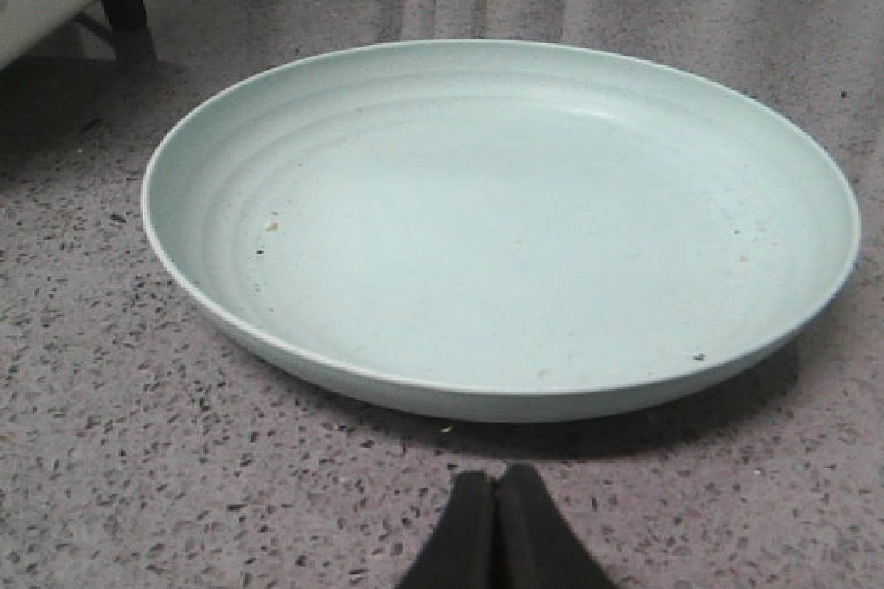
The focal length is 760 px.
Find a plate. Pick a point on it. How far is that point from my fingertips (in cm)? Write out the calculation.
Where the fingertips would meet: pixel (506, 526), depth ≈ 11.7 cm
Plate: pixel (456, 228), depth ≈ 24.0 cm
Ahead = object depth - fingertip depth = 24.0 - 11.7 = 12.3 cm
Right of the fingertips ≈ -1.5 cm
Down from the fingertips ≈ -6.1 cm
Distance = √(ahead² + right² + down²) = √(12.3² + (-1.5)² + (-6.1)²) = 13.8 cm
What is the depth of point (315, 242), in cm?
22.9
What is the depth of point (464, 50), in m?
0.301
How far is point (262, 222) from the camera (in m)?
0.234
